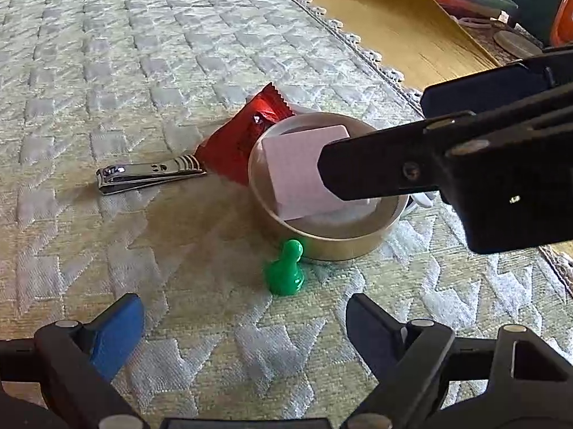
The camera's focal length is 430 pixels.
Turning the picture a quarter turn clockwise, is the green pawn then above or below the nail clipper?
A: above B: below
B

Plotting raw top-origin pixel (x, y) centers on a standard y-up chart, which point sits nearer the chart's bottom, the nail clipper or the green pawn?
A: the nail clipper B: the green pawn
A

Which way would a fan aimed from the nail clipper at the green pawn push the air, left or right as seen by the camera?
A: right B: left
A

